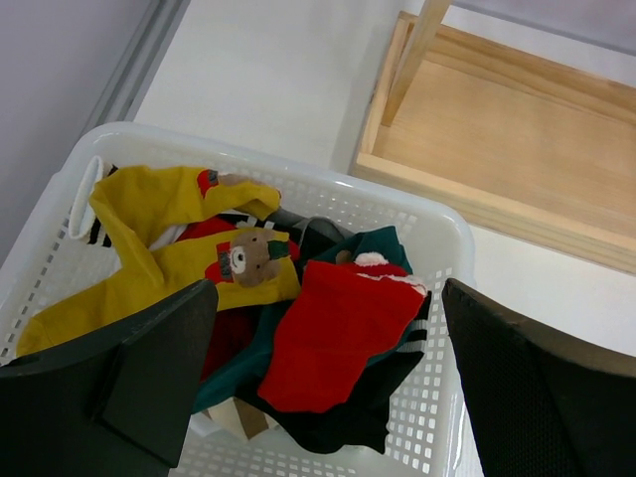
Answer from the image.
**Question:** Say whether the point at 296,118 is located less than 24 cm from the camera that shot this. (Y/N)
**Answer:** N

**Question:** Is the distance from the camera to the point at 343,248 greater than the distance to the point at 549,450? (Y/N)
**Answer:** Y

**Question:** Figure out whether the point at 438,207 or the point at 282,315 is nearer the camera.
**Answer:** The point at 282,315

**Question:** Can you tell me whether the point at 571,243 or the point at 239,192 is closer to the camera?
**Answer:** The point at 239,192

